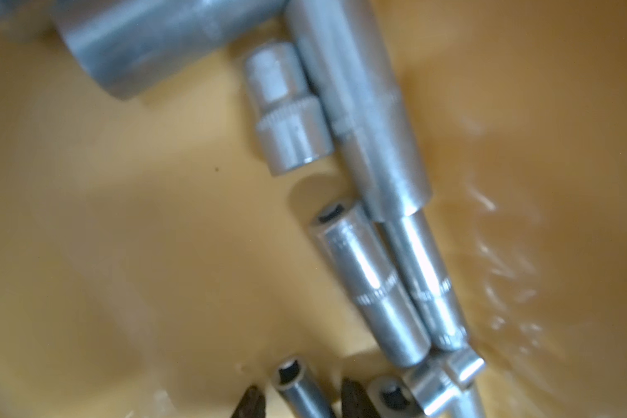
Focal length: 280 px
What camera-frame translation would place the thin silver metal socket located at (304, 403) exactly where the socket located at (370, 288) is (left/right, up/down, forward/back)?
1.8cm right, 3.4cm up, 0.8cm back

Is the width of the socket larger than 3cm? Write 1 for yes and 0 for no.
0

